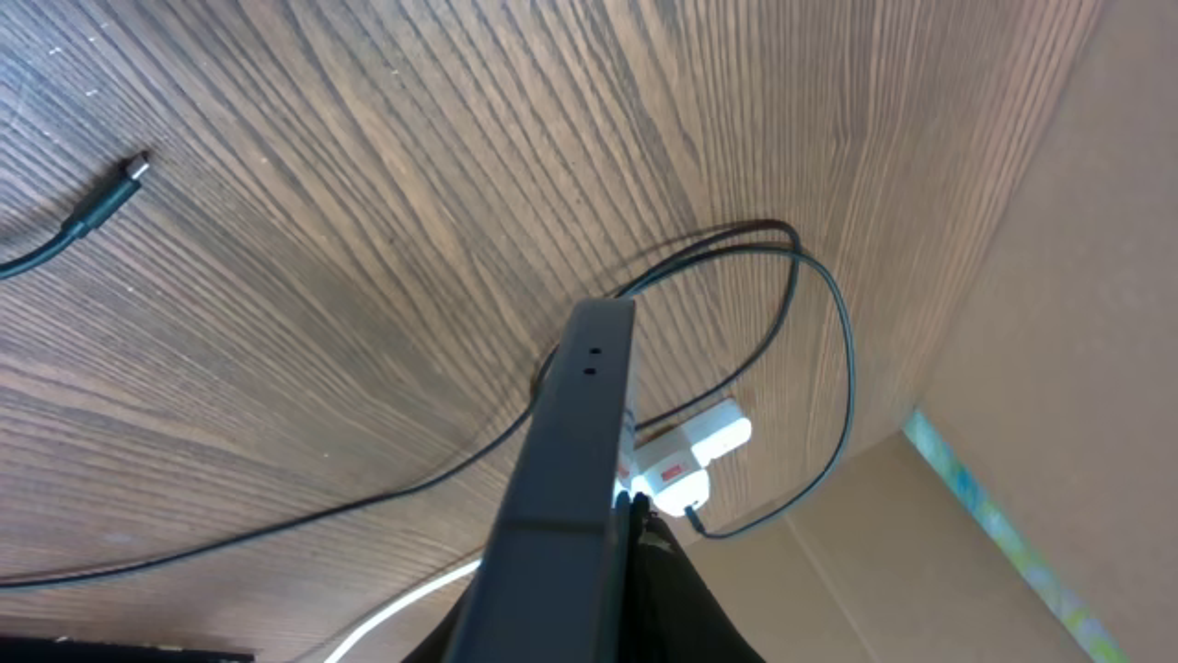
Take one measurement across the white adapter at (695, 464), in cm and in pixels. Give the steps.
True size ≈ 6.0 cm
Opposite edges: (674, 427), (710, 489)
Apparent size = √((710 - 674)² + (489 - 427)²) = 72 px
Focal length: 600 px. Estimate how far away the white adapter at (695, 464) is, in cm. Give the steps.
Distance from the camera = focal length · true size / apparent size = 600 · 6.0 / 72 = 50.0 cm
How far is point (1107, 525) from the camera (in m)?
0.56
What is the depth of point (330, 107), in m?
0.21
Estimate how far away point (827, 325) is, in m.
0.50
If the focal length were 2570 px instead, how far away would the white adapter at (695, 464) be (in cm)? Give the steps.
Distance from the camera = focal length · true size / apparent size = 2570 · 6.0 / 72 = 214.2 cm
